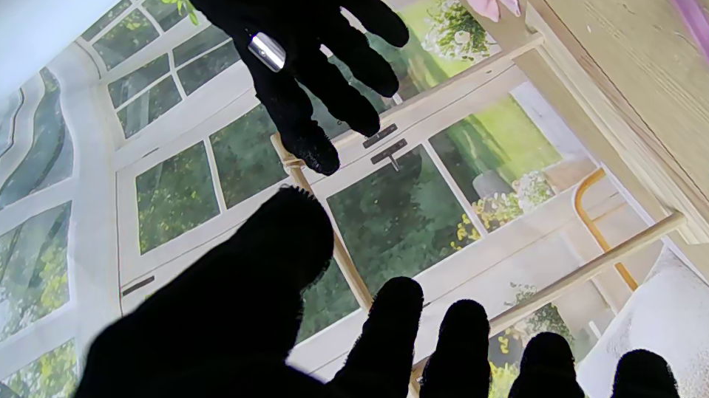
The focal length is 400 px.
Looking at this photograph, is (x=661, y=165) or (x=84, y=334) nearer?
(x=661, y=165)

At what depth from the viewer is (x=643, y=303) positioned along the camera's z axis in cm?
53.5

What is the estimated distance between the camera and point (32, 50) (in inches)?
45.83

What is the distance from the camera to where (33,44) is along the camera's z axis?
1.15 metres

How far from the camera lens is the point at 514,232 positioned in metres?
0.63

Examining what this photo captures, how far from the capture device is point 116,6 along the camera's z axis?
115.5 cm

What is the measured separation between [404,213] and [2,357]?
32.77 inches

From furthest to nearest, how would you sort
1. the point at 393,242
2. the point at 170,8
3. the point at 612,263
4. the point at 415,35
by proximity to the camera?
the point at 170,8
the point at 415,35
the point at 393,242
the point at 612,263

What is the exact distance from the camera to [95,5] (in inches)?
44.19

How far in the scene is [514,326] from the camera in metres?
0.58

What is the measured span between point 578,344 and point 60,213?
1.06m

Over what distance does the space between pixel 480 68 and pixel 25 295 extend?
996 millimetres

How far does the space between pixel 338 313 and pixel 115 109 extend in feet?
2.54

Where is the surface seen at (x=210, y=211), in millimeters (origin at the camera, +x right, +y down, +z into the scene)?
(-283, 25, 850)

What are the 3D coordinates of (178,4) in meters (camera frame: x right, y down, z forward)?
(-0.463, -0.521, 1.135)

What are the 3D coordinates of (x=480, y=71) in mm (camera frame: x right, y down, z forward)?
(158, -158, 484)

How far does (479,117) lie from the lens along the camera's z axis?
2.391 ft

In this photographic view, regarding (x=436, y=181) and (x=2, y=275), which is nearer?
(x=436, y=181)

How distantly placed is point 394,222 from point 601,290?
1.122 feet

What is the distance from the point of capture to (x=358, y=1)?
0.868ft

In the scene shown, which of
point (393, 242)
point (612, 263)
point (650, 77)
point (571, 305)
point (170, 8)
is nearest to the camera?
point (650, 77)

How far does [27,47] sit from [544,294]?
1381 mm

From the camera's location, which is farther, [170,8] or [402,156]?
[170,8]
